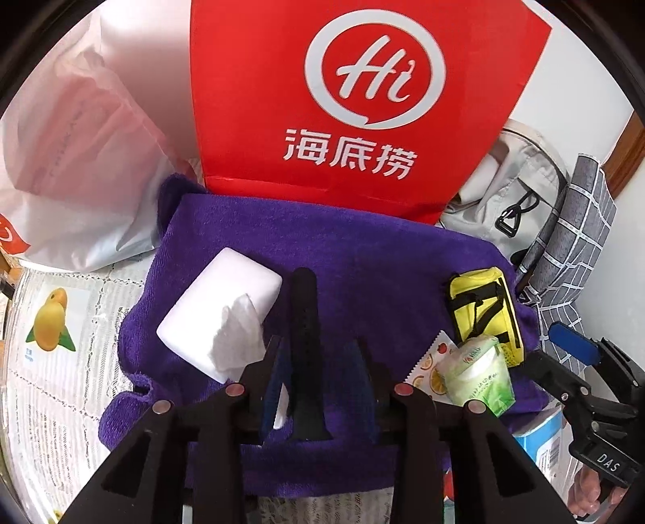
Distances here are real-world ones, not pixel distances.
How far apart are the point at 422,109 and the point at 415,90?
15 mm

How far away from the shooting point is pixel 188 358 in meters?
0.125

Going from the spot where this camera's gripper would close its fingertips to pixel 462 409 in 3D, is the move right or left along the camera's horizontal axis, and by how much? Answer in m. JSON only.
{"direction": "right", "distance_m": 0.050}

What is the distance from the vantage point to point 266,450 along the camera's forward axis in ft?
0.432

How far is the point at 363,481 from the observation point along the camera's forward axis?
0.129 m

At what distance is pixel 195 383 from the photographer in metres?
0.140

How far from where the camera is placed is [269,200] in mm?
191

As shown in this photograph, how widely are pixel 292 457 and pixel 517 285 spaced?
299 millimetres

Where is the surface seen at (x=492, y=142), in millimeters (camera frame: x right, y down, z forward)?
(140, -111, 139)

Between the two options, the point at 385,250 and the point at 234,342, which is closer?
the point at 234,342

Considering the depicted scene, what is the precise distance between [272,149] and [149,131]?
10.1 centimetres

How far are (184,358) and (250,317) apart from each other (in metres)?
0.051

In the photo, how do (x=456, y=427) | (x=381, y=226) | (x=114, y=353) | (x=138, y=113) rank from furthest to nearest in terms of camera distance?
(x=381, y=226)
(x=114, y=353)
(x=138, y=113)
(x=456, y=427)

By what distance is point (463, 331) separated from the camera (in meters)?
0.198

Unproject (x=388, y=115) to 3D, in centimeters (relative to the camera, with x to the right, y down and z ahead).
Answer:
(4.5, -10.7, 13.0)

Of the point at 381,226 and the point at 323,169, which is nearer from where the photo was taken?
the point at 323,169

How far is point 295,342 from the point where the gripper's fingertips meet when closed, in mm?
50

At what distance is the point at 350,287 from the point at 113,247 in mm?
203

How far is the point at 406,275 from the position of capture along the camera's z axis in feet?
0.734

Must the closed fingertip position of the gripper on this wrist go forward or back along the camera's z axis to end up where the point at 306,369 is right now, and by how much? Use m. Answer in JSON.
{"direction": "forward", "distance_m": 0.039}

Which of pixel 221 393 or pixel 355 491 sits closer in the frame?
pixel 221 393

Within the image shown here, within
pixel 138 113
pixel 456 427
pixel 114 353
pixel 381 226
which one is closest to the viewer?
pixel 456 427

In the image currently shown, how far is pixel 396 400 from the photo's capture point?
2.87 inches

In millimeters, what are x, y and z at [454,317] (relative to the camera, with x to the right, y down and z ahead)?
(128, 35, 206)

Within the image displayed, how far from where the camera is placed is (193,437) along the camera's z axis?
6.2 centimetres

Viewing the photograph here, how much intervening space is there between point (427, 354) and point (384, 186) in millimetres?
144

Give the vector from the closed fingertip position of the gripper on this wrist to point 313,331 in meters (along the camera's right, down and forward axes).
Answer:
(-0.004, 0.004, 0.053)
